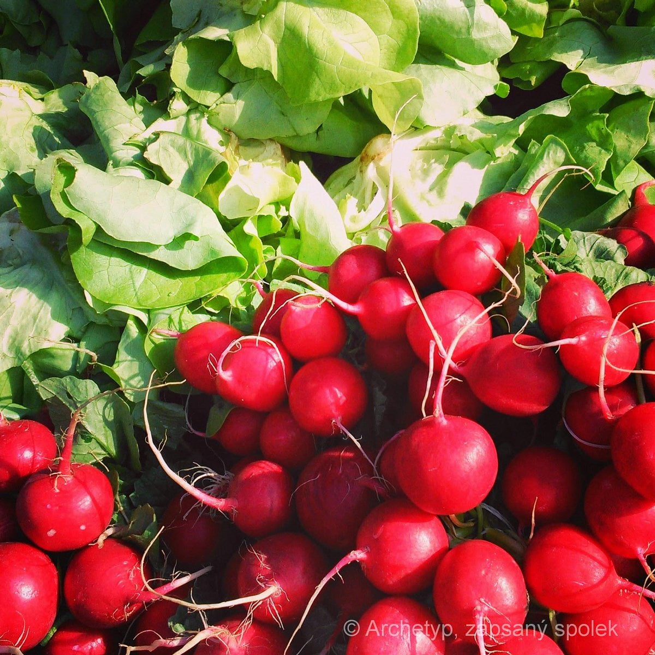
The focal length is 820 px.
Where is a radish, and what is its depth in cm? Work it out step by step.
Position in the image: (393, 551)
Edge pixels: (289, 639), (440, 520)
Size in pixels = sqrt((440 - 289)^2 + (639 - 520)^2) = 192 px
Actual size ≈ 6.5 cm
Distance = focal length * actual size / size in pixels = 820 * 6.5 / 192 = 27.8 cm
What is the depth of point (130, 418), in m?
0.354
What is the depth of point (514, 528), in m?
0.296
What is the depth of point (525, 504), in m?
0.284
